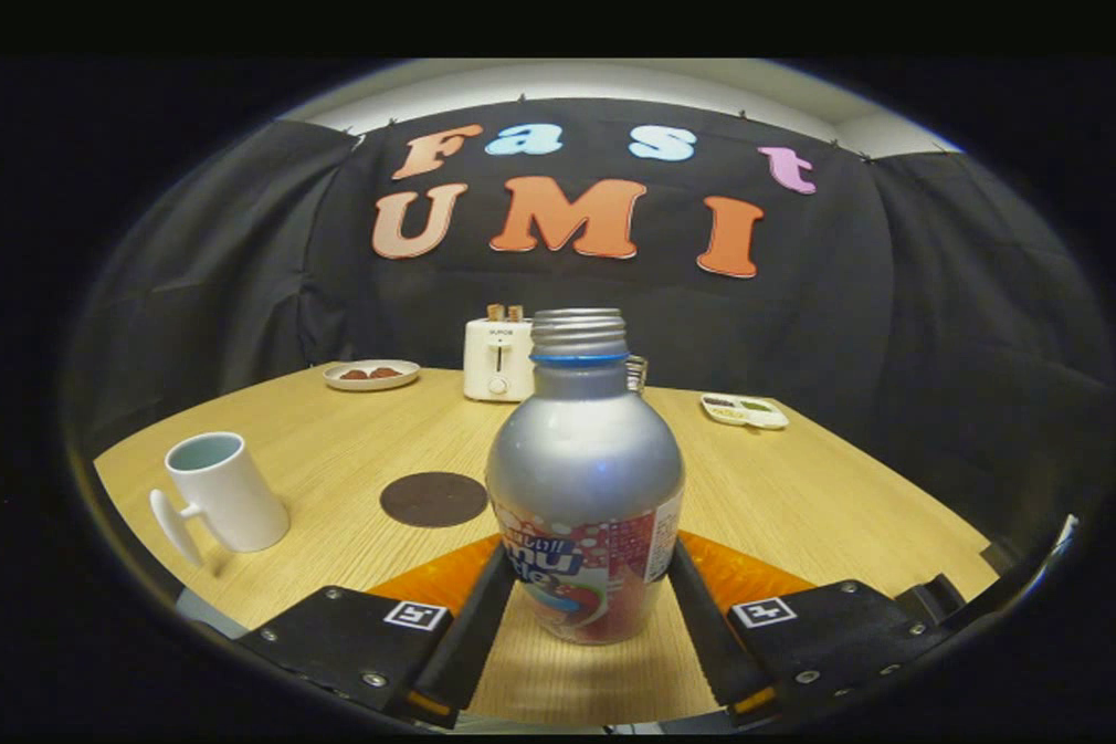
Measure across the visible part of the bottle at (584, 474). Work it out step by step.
True span ~ 6.4 cm
Edges: (487, 460), (683, 490)
Span in the image = sqrt((683 - 487)**2 + (490 - 460)**2) = 198 px
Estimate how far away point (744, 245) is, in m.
0.815
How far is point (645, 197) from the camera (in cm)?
80.9
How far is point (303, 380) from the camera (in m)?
0.654
